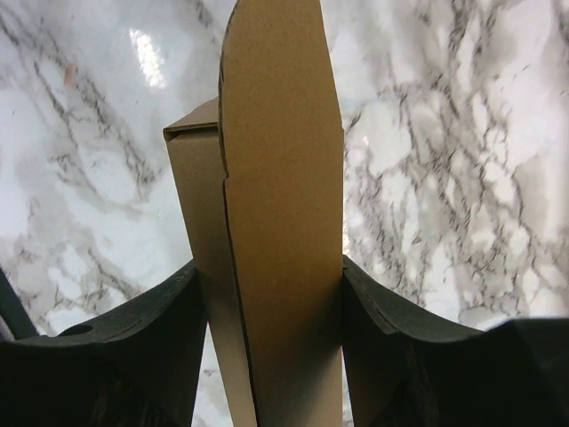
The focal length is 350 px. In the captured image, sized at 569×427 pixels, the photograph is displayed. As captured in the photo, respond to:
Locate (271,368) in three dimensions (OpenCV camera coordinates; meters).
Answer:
(-0.005, 0.046, 0.104)

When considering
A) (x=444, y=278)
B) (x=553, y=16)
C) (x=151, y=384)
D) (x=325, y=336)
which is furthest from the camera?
(x=444, y=278)

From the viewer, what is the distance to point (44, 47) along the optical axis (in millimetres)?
183

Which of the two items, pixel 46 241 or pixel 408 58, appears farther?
pixel 46 241

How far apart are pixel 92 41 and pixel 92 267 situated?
13.8cm

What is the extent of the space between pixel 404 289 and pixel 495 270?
6.6 cm

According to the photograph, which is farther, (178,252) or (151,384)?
(178,252)

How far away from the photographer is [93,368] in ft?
0.189

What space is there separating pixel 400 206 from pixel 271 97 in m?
0.164

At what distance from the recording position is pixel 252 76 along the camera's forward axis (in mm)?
77

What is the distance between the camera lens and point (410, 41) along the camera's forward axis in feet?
0.622

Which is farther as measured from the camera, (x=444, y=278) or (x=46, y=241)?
(x=444, y=278)

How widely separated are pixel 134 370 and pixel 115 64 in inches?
6.84

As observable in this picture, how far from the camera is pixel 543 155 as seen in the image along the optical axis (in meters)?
0.217

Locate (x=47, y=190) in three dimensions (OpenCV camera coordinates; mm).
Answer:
(-147, -15, 211)

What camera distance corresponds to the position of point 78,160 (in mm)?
206

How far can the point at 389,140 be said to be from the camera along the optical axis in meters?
0.209

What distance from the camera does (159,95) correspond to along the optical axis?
19.4 cm

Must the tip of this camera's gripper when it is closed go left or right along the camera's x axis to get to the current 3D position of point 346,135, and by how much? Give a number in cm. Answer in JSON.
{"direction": "right", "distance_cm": 4.1}

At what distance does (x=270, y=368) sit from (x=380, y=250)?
0.495 ft

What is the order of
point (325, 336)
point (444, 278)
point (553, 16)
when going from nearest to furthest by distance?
point (325, 336), point (553, 16), point (444, 278)

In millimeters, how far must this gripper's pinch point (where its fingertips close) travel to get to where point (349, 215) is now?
92

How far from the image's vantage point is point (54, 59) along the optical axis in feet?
0.609

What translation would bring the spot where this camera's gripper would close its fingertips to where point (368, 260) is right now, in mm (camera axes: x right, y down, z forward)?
(62, 11, 89)

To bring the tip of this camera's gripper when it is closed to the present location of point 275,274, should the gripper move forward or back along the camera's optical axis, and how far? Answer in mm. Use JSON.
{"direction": "back", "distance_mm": 52}

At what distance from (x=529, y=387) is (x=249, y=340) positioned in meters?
0.072

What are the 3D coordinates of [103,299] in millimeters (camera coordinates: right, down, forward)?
(-127, 58, 241)
